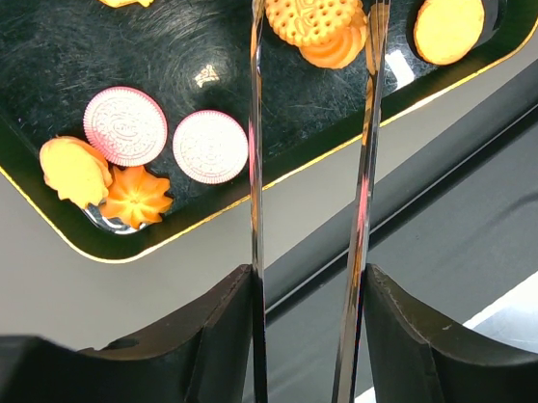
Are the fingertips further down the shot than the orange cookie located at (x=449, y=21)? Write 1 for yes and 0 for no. 1.
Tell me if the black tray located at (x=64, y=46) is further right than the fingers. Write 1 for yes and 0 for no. 0
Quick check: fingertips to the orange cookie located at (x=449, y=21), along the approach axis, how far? ~15.0cm.
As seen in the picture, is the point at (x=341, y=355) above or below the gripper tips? Below.
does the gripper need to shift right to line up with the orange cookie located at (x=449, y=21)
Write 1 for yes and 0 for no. 1
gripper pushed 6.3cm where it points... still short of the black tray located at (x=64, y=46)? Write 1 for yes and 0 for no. 1
